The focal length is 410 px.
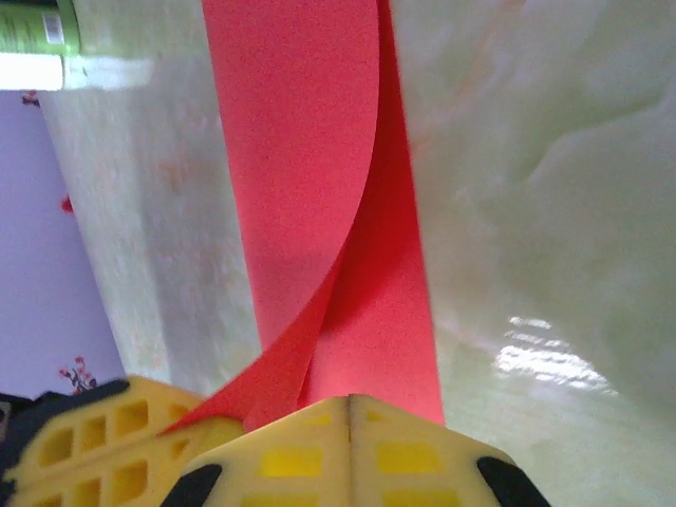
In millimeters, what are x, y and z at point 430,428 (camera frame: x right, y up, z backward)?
(16, -31, -73)

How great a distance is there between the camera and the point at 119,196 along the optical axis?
370 mm

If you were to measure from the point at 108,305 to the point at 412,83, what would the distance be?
61.1 cm

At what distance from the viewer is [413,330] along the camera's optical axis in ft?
0.427

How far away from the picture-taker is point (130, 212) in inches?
14.12

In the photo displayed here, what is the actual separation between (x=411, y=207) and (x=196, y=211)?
0.162 m

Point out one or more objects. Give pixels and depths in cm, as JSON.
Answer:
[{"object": "green bottle", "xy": [37, 26], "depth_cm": 31.1}, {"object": "table", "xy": [528, 158], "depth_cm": 9.0}]

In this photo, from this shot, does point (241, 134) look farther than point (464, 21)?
Yes

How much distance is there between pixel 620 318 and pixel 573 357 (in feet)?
0.049

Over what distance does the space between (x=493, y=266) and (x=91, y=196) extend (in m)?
0.497

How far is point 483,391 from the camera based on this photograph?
11.6 centimetres

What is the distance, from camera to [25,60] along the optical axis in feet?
1.250

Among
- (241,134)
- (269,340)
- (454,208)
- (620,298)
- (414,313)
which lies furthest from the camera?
(269,340)

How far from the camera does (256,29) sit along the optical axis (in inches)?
5.95

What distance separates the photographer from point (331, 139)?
0.136 m

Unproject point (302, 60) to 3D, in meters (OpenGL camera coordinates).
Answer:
(-0.013, 0.065, -0.137)

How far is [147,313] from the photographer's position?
413mm

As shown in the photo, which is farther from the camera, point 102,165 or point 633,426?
point 102,165
